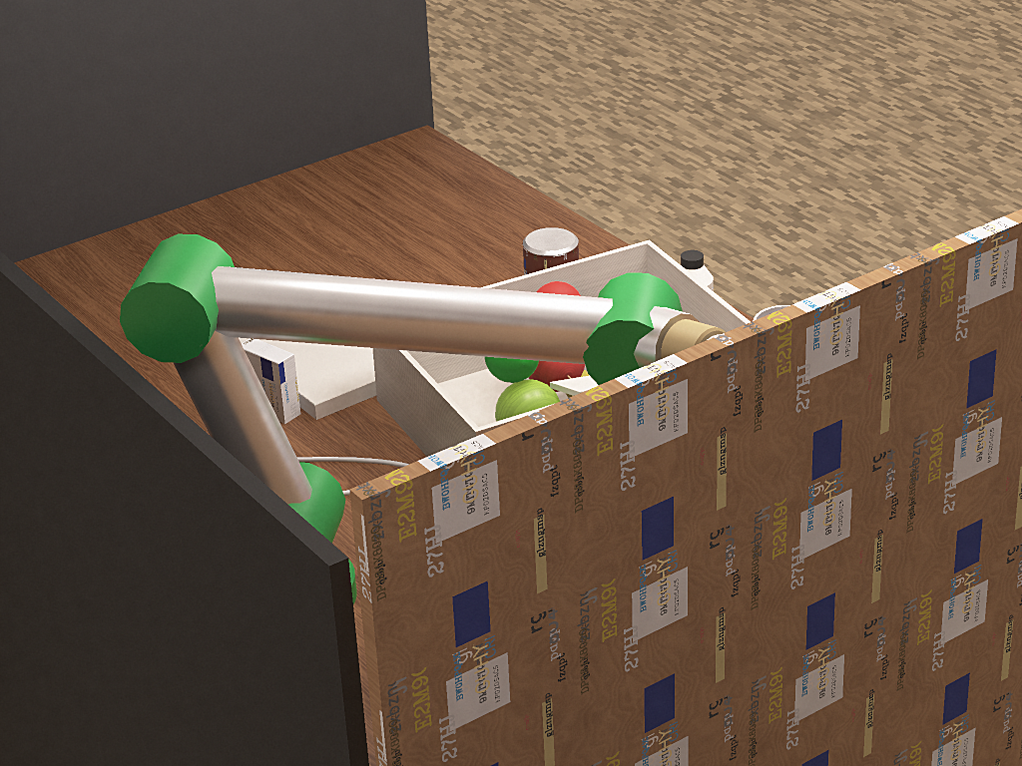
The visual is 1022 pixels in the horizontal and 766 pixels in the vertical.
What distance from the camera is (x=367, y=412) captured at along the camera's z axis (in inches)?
111.62

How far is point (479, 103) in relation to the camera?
5266 mm

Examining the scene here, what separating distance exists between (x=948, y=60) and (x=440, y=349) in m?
3.282

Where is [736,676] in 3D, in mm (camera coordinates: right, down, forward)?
(227, 297, 2269)

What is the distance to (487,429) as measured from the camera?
8.435ft

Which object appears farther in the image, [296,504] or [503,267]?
[503,267]

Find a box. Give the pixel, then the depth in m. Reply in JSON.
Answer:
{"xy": [275, 377], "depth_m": 2.788}

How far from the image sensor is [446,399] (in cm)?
262.7

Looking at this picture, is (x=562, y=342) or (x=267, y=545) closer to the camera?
(x=267, y=545)

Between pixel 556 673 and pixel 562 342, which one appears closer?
pixel 556 673

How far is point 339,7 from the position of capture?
11.037 feet

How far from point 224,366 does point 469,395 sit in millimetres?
583

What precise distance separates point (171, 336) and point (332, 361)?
2.054 feet

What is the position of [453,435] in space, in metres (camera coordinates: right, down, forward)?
(-0.067, 0.062, 2.635)

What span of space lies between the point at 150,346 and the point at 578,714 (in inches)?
22.80

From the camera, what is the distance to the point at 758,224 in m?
4.689

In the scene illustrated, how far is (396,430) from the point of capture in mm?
2797

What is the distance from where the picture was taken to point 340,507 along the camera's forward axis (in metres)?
2.470
